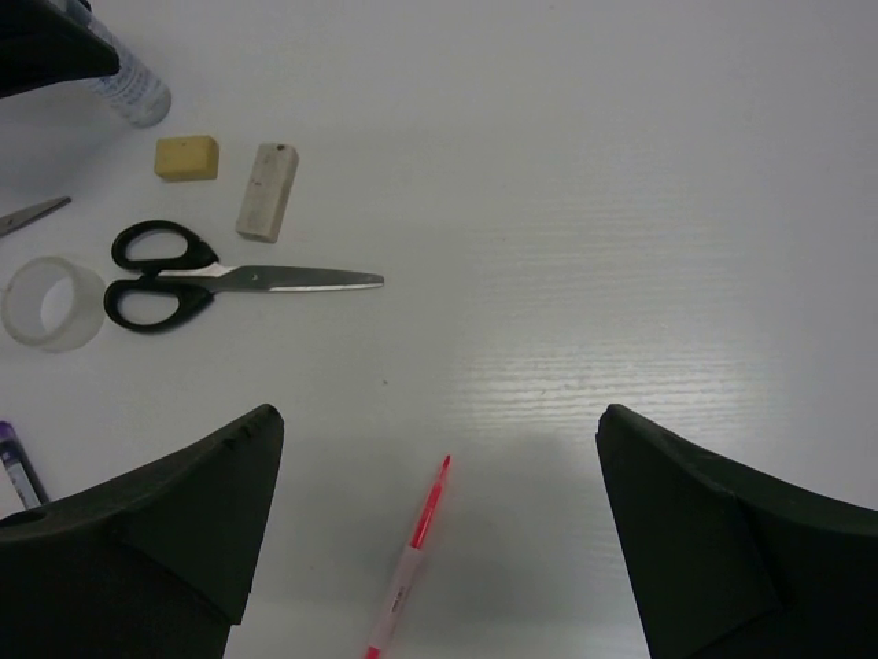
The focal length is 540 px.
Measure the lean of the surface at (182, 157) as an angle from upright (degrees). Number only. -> 87
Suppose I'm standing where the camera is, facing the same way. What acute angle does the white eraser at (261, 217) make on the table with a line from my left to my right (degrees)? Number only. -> 77
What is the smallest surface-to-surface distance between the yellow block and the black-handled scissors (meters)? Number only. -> 0.027
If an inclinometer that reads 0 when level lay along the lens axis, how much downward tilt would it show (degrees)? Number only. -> 76
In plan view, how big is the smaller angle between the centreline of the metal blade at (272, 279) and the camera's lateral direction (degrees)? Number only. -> 2
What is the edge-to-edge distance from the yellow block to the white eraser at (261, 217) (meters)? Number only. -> 0.027
